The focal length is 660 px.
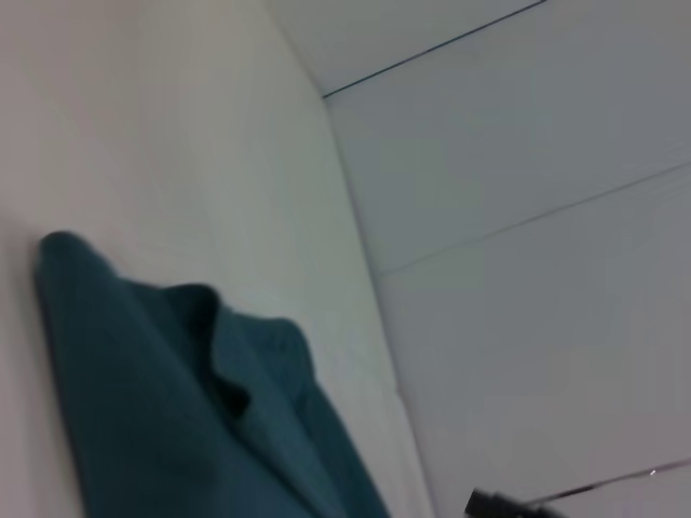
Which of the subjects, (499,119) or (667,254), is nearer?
(667,254)

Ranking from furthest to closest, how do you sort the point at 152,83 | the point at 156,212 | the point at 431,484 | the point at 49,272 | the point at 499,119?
1. the point at 499,119
2. the point at 431,484
3. the point at 152,83
4. the point at 156,212
5. the point at 49,272

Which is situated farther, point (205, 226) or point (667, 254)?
point (667, 254)

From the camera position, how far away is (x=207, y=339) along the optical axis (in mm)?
350

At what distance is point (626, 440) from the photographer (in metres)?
0.804

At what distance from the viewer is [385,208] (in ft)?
3.445

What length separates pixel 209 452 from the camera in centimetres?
27.7

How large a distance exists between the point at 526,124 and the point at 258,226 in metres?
0.581

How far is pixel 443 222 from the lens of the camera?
100.3cm

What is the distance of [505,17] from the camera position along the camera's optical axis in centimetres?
109.3

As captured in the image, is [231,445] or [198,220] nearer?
[231,445]

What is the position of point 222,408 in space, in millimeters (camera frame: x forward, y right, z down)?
(316, -55, 70)

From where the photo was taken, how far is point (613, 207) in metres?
0.922

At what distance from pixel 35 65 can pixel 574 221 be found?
0.762 meters

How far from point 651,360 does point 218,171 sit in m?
0.597

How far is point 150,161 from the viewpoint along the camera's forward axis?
1.447ft

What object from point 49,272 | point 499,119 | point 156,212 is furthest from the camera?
point 499,119

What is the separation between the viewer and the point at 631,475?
0.790 m

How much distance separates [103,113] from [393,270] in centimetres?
65.1

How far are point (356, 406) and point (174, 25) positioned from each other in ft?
1.344

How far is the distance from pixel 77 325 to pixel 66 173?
102 mm

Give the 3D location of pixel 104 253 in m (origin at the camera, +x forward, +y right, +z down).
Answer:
(0.349, -0.123, -0.005)

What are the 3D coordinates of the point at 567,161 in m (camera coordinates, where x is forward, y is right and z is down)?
(0.971, 0.336, -0.150)
